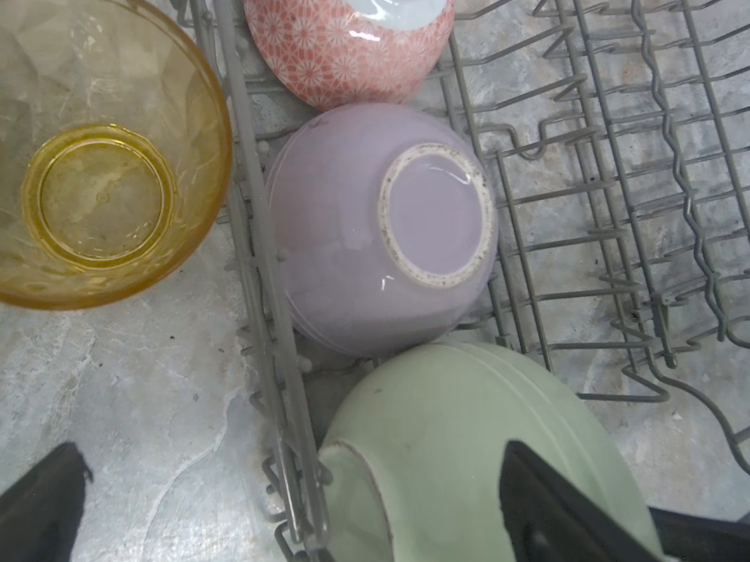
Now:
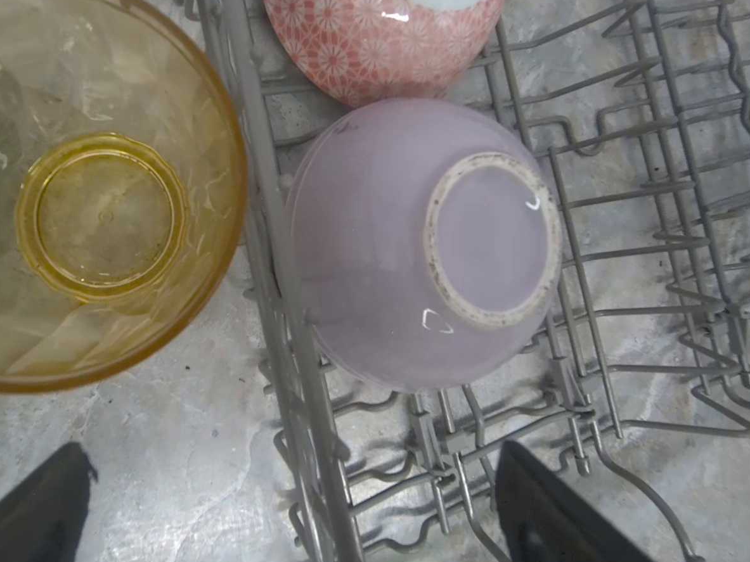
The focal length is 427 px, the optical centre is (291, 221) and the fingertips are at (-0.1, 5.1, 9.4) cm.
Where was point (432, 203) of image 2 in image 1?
[385, 180]
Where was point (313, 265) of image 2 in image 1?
[287, 242]
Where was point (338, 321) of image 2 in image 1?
[309, 291]
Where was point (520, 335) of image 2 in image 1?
[461, 299]
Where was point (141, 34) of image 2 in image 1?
[147, 33]
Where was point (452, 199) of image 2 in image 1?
[402, 178]
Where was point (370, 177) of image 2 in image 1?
[336, 166]
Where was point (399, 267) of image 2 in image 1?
[359, 237]
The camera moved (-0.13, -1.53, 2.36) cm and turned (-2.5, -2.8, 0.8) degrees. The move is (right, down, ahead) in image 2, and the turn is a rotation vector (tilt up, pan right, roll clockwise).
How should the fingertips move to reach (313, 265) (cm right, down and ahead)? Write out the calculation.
Match in image 1: (287, 242)
Lens distortion: small
With the camera's turn undone = (287, 242) rotated by (2.5, 2.8, -0.8) degrees = (308, 223)
Parallax in y = 223 - 265 = -42 px
Pixels from centre = 223 - 221 = 2 px
Depth = (focal length * move down - pixels from centre * move ahead) / parallax = (427 * (-1.53) - 2 * 2.36) / (-42) = (-653.31 - 4.72) / (-42) = -658.03 / (-42) = 15.7 cm
Right of the camera = (x - centre x) * depth / focal length = (313 - 291) * 15.7 / 427 = 0.8 cm
Down from the camera = (y - centre y) * depth / focal length = (265 - 221) * 15.7 / 427 = 1.6 cm
From the fingertips = (right, down, depth) - fingertips = (0.8, 1.6, 15.7) - (-0.1, 5.1, 9.4) = (0.9, -3.5, 6.3) cm
Would the fingertips close on that exact spot? no
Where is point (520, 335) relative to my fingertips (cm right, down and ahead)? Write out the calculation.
Match in image 1: (461, 299)
Lens distortion: small
With the camera's turn undone = (461, 299) rotated by (2.5, 2.8, -0.8) degrees = (485, 279)
Parallax in y = 279 - 335 = -56 px
Pixels from centre = 279 - 221 = 58 px
Depth = (focal length * move down - pixels from centre * move ahead) / parallax = (427 * (-1.53) - 58 * 2.36) / (-56) = (-653.31 - 136.88) / (-56) = -790.19 / (-56) = 14.1 cm
Right of the camera ~ 7.6 cm
Down from the camera ~ 3.5 cm
From the fingertips = (right, down, depth) - fingertips = (7.6, 3.5, 14.1) - (-0.1, 5.1, 9.4) = (7.7, -1.6, 4.7) cm
Would the fingertips close on that exact spot? no
